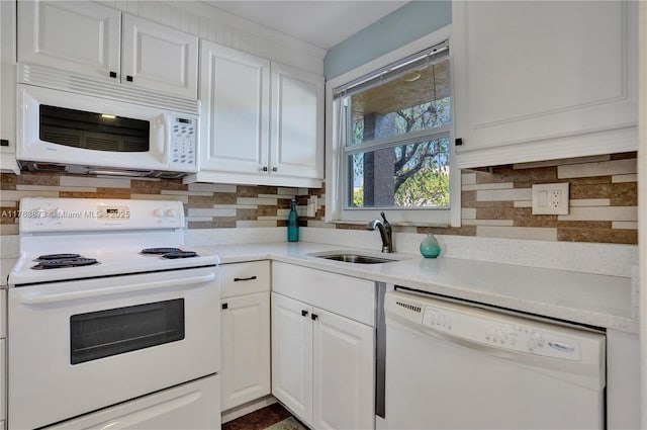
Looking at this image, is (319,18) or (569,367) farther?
(319,18)

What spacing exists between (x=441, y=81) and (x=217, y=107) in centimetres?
125

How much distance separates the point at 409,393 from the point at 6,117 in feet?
6.25

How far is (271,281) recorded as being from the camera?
74.5 inches

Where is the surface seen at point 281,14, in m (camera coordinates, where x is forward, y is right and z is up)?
(2.00, -0.25, 1.18)

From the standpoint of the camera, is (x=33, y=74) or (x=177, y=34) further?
(x=177, y=34)

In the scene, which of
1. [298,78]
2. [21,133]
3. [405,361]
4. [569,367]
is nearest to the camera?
[569,367]

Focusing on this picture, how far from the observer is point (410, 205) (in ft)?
6.56

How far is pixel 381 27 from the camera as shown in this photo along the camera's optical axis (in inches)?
80.6

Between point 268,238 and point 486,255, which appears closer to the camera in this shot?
point 486,255

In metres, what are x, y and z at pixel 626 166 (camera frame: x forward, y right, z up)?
(1.18, 1.05, 0.17)

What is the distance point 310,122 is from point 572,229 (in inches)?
64.5

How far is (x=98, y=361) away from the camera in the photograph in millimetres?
1332

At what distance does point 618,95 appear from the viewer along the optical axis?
0.98 m

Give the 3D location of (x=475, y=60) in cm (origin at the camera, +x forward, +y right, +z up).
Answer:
(131, 59, 60)

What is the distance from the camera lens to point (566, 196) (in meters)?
1.32

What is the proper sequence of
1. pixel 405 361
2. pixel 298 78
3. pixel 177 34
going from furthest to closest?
pixel 298 78, pixel 177 34, pixel 405 361

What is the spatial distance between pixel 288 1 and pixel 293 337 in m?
1.81

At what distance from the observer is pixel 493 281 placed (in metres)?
1.12

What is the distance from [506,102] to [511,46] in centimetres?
20

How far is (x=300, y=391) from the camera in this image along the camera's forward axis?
168cm

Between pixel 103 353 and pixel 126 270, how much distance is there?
0.33 m

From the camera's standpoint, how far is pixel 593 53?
1025 mm
